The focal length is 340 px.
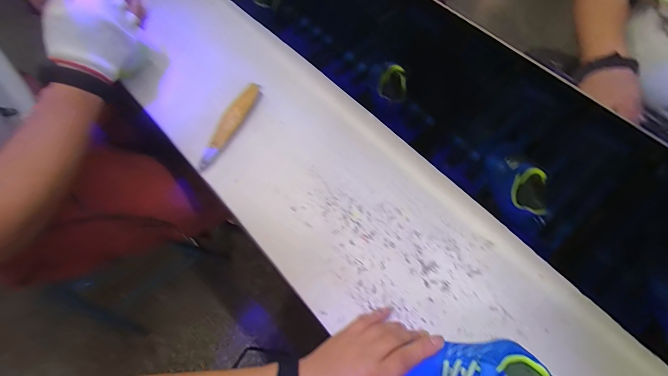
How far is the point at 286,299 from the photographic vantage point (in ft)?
3.713

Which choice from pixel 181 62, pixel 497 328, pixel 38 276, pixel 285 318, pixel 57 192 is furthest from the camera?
pixel 285 318

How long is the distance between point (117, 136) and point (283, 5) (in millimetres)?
418

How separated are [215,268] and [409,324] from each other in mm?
889

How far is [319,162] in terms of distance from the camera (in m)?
0.506

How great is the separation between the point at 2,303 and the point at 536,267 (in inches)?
54.21

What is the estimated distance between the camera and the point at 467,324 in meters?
0.413

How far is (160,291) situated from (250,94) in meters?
0.910

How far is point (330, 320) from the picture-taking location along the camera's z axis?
419mm

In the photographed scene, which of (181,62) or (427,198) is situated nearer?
(427,198)

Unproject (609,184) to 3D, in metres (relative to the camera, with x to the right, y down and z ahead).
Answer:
(0.420, -0.005, 0.519)

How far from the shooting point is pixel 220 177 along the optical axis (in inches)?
19.97

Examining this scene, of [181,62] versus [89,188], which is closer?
[89,188]

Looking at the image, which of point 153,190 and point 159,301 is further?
point 159,301

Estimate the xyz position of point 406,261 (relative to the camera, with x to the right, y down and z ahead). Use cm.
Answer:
(9.5, 9.7, 44.8)

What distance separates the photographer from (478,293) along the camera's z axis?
1.405 ft

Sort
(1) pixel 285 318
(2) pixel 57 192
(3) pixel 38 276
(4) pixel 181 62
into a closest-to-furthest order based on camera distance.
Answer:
(2) pixel 57 192
(4) pixel 181 62
(3) pixel 38 276
(1) pixel 285 318

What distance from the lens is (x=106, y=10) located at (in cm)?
45.4

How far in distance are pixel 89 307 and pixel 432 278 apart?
1168 mm

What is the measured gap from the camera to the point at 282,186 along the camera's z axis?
496mm

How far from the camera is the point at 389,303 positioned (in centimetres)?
42.5

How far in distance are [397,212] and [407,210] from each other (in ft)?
0.044

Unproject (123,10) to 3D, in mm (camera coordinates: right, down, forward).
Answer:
(-297, -249, 481)
